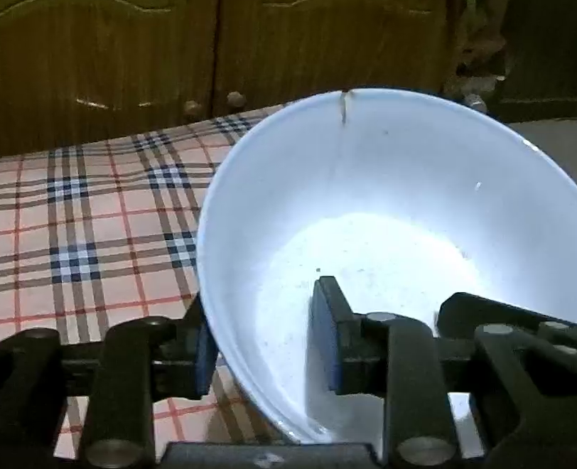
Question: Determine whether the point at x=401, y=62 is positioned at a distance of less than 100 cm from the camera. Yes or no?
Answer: yes

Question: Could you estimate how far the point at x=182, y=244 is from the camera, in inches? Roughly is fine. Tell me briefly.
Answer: The point at x=182, y=244 is at a depth of 17 in.

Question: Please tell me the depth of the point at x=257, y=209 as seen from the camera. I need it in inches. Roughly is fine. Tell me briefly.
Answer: The point at x=257, y=209 has a depth from the camera of 6 in.

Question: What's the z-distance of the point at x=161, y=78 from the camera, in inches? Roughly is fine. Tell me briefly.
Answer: The point at x=161, y=78 is at a depth of 24 in.

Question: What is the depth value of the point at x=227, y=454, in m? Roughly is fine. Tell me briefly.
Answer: From where the picture was taken, the point at x=227, y=454 is about 0.06 m away.

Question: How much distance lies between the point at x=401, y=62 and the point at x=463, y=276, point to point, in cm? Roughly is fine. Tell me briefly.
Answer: The straight-line distance between the point at x=401, y=62 and the point at x=463, y=276 is 61 cm.

